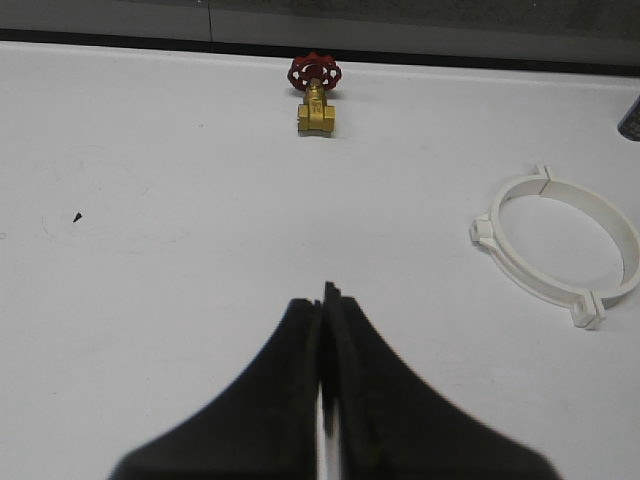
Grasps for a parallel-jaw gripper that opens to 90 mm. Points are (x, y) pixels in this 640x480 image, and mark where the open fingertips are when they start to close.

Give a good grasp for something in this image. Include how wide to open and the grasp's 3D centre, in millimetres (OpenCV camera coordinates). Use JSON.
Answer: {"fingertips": [[293, 98], [336, 102]], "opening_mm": 42, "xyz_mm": [-6, -114, 475]}

